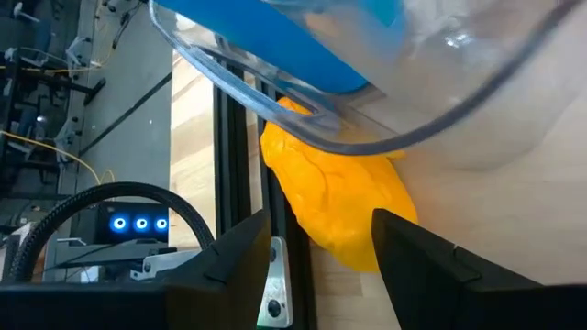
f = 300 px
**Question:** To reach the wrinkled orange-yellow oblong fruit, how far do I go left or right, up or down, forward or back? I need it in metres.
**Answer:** right by 0.008, up by 0.003 and forward by 0.024

